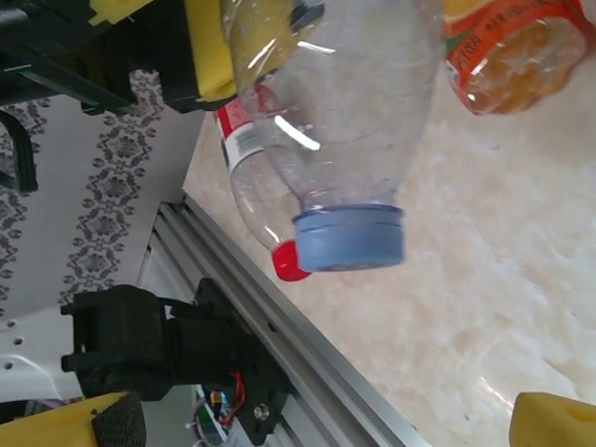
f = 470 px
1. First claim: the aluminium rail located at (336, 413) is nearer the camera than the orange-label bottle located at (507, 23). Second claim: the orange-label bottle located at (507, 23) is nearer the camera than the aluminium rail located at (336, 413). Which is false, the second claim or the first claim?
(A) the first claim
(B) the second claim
A
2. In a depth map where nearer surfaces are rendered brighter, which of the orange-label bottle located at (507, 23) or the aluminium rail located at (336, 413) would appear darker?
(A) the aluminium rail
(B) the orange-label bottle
A
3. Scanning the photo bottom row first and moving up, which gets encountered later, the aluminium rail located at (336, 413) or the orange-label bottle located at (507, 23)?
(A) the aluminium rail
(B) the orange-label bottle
B
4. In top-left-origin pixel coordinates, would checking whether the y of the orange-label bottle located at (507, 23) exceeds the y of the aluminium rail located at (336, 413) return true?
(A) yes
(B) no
B
